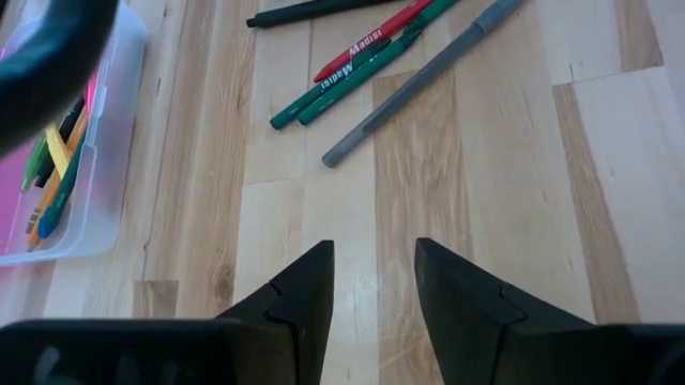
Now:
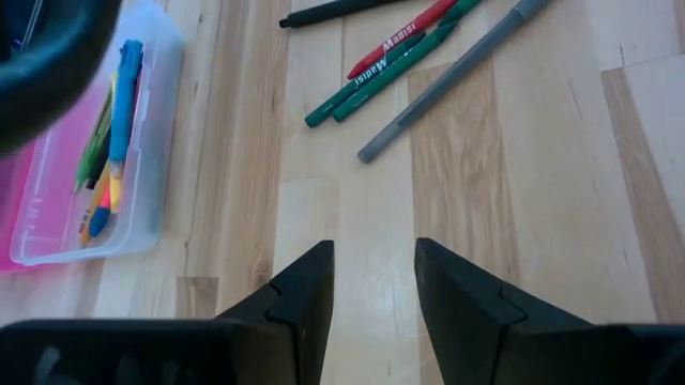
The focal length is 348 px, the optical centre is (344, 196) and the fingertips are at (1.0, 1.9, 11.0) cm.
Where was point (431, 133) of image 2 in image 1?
[394, 139]
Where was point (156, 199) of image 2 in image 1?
[113, 199]
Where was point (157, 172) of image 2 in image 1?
[115, 171]
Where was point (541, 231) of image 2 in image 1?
[495, 237]
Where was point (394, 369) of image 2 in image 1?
[353, 373]
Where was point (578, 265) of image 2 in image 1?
[528, 271]
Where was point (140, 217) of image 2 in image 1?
[95, 218]
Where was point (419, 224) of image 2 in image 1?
[380, 229]
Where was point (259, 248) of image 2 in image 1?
[221, 252]
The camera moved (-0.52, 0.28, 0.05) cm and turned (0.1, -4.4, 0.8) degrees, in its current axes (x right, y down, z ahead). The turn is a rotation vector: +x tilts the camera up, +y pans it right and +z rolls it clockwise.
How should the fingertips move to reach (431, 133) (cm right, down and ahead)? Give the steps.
In image 1: (394, 139)
Lens distortion: small
With the camera's turn undone = (394, 139) rotated by (-0.1, 4.4, -0.8) degrees = (421, 138)
Shift in x = 421 - 431 = -10 px
Pixels from centre = 421 - 344 = 77 px
Depth = (focal length * move right - pixels from centre * move ahead) / shift = (348 * (-0.52) - 77 * 0.05) / (-10) = (-180.96 - 3.85) / (-10) = -184.81 / (-10) = 18.5 cm
Right of the camera = (x - centre x) * depth / focal length = (431 - 344) * 18.5 / 348 = 4.6 cm
Down from the camera = (y - centre y) * depth / focal length = (133 - 196) * 18.5 / 348 = -3.3 cm
From the fingertips = (right, down, depth) - fingertips = (4.6, -3.3, 18.5) - (1.0, 1.9, 11.0) = (3.6, -5.2, 7.5) cm
Between the fingers? no
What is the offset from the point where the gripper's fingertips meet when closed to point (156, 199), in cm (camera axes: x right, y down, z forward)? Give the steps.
In image 1: (113, 199)
Lens distortion: small
With the camera's turn undone = (113, 199) rotated by (-0.1, 4.4, -0.8) degrees = (150, 202)
Shift in x = 150 - 156 = -6 px, too small to triangulate
Estimated depth ≈ 26.1 cm
Right of the camera = (x - centre x) * depth / focal length = (156 - 344) * 26.1 / 348 = -14.1 cm
Down from the camera = (y - centre y) * depth / focal length = (199 - 196) * 26.1 / 348 = 0.2 cm
From the fingertips = (right, down, depth) - fingertips = (-14.1, 0.2, 26.1) - (1.0, 1.9, 11.0) = (-15.1, -1.7, 15.1) cm
Between the fingers? no
